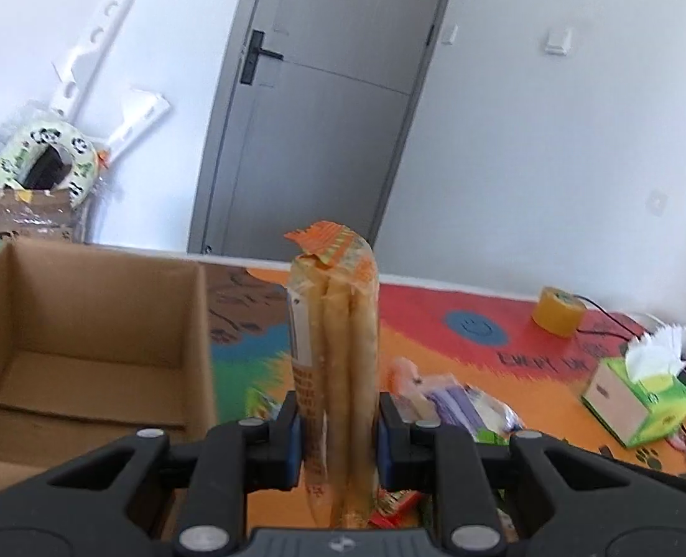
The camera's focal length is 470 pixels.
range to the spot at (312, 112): 1895 millimetres
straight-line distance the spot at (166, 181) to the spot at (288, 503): 1795 millimetres
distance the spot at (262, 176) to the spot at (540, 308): 1520 millimetres
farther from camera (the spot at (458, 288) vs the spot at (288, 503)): the spot at (458, 288)
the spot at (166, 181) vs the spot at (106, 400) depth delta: 1529 millimetres
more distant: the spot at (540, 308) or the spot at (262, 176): the spot at (262, 176)
